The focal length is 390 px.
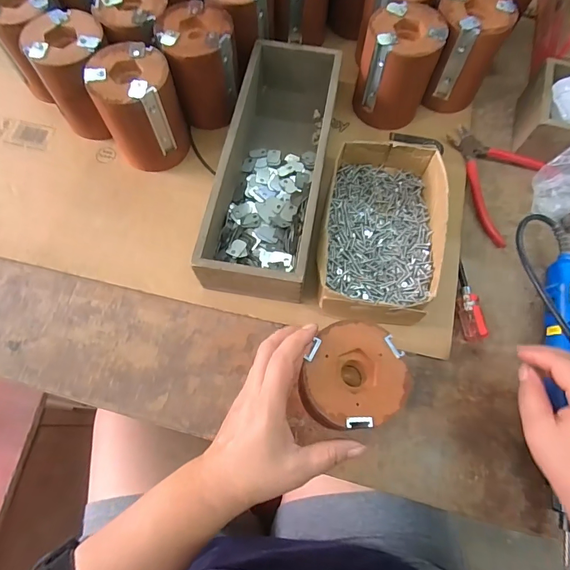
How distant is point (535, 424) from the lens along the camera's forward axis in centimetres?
28.9

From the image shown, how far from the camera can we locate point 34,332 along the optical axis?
1.292ft

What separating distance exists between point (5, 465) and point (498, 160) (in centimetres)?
76.6

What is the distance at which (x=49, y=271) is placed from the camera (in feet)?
1.354

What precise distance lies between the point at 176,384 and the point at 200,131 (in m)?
0.296

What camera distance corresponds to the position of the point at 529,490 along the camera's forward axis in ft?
1.131

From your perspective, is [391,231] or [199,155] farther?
[199,155]

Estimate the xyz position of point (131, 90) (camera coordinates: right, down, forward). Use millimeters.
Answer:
(-142, -180, 361)

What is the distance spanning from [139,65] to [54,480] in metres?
0.635

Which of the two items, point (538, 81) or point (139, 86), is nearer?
point (139, 86)

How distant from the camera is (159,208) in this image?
0.436 m

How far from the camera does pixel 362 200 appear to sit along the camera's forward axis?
424 millimetres

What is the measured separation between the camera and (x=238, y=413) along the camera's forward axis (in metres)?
0.282

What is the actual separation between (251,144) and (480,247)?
282mm

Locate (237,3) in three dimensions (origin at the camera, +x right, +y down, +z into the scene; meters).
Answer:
(-0.049, -0.290, 0.402)

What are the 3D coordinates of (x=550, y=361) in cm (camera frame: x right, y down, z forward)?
(20.4, 5.9, 29.9)

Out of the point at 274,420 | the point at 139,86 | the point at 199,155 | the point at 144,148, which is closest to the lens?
the point at 274,420

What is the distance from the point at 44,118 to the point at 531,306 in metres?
0.600

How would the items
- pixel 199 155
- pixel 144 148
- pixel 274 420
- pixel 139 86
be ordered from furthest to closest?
pixel 199 155
pixel 144 148
pixel 139 86
pixel 274 420

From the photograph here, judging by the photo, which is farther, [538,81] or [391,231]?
[538,81]

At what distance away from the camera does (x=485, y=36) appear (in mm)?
393

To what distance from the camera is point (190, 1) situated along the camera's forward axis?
40.3cm

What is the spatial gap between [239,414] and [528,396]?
22.2cm
